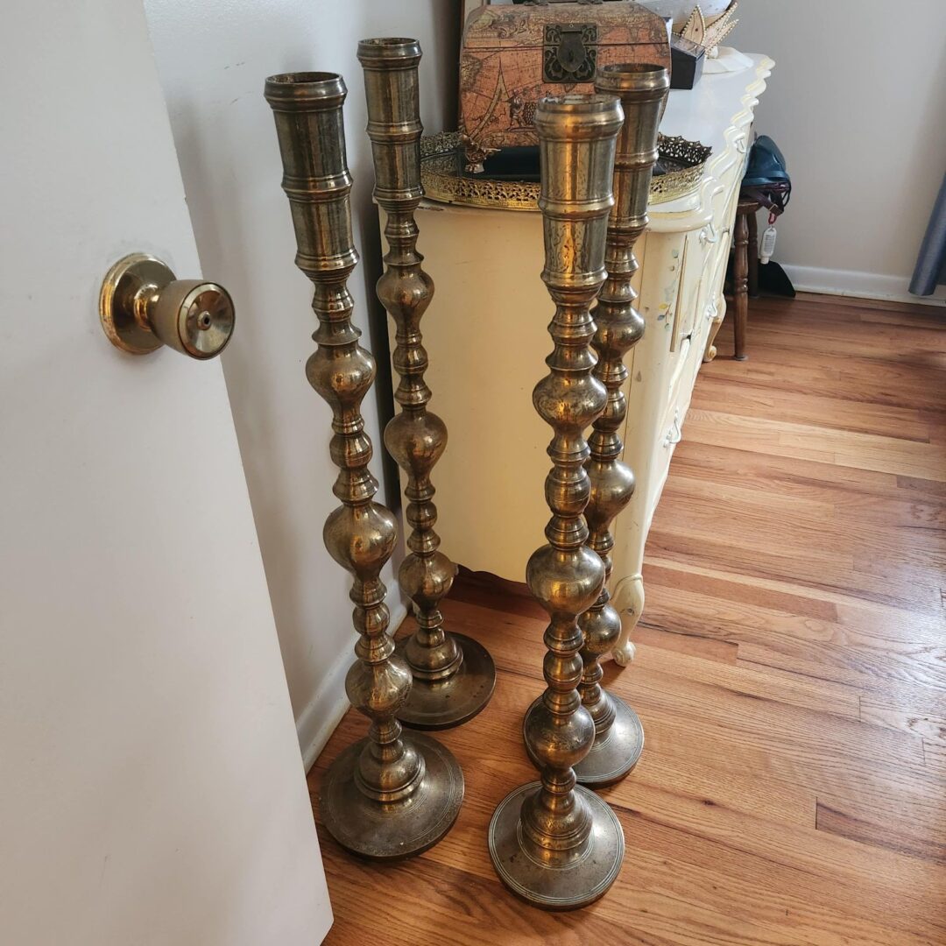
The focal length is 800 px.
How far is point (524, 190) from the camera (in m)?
1.10
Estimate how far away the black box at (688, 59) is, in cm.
168.7
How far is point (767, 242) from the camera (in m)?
2.62
